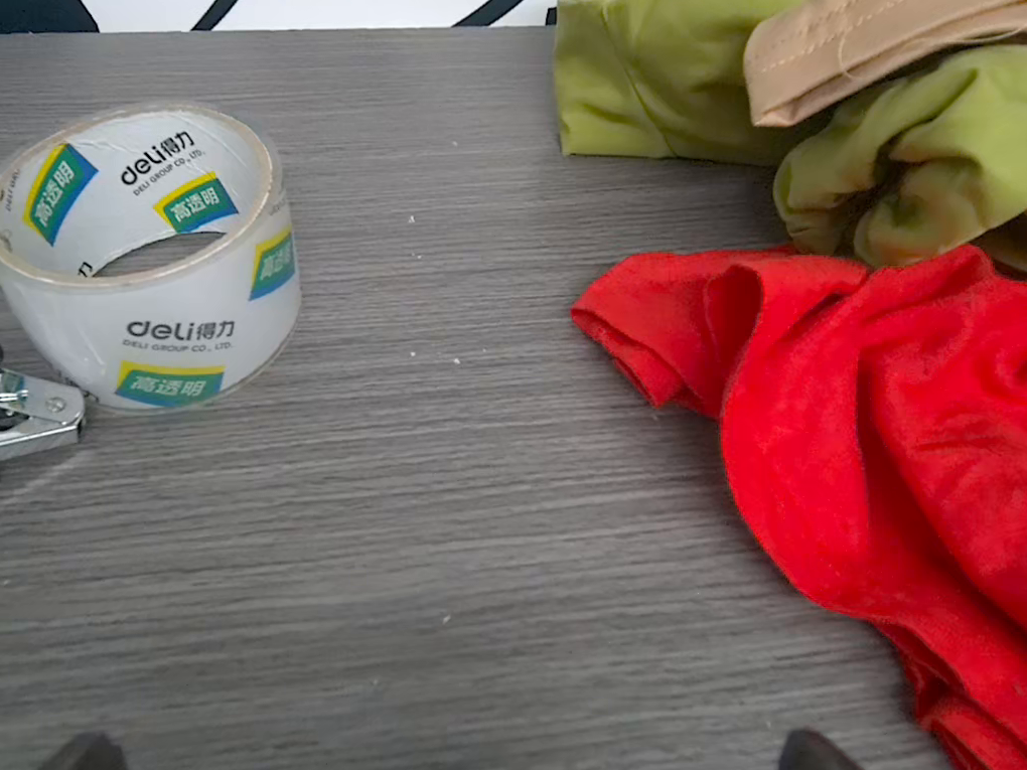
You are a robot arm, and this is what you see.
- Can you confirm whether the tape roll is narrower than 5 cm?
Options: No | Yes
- No
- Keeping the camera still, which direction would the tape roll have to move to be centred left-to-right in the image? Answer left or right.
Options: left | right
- right
